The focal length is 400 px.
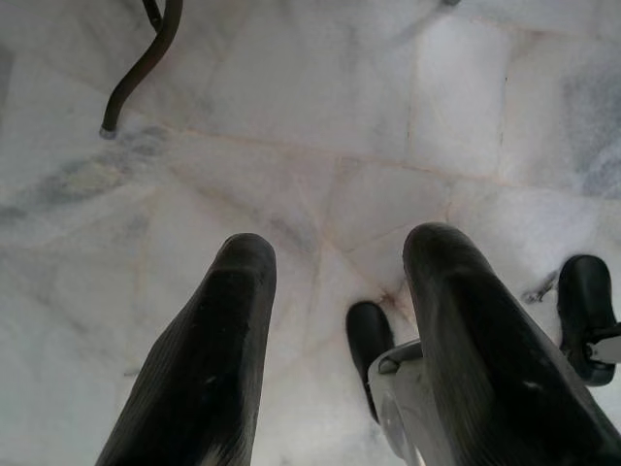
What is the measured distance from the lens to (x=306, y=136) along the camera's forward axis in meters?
0.650

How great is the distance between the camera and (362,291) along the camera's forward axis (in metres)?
0.635

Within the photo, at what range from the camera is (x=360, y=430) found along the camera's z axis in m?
0.628

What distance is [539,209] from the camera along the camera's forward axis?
61.4 cm

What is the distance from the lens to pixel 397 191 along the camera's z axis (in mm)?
634

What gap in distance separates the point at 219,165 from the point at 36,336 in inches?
17.58

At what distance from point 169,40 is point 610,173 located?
0.703 meters

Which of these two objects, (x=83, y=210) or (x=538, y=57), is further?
(x=83, y=210)

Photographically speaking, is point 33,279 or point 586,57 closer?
point 586,57

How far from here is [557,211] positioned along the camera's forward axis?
2.005 feet

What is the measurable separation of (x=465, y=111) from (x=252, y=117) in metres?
0.351

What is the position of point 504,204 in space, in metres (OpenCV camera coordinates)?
(0.309, -0.048, 0.619)

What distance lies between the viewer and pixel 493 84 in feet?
2.053

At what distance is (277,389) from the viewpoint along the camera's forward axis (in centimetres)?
64.2

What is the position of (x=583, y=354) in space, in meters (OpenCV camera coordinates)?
(0.406, 0.179, 0.572)

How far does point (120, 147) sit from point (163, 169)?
8.9 centimetres

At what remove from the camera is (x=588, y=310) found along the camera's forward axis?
57.4 cm

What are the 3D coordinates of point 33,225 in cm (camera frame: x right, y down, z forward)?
(-49.6, -1.5, 69.3)

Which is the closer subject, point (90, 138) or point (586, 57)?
point (586, 57)

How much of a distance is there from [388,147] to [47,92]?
2.057ft

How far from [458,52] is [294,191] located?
35.3 centimetres
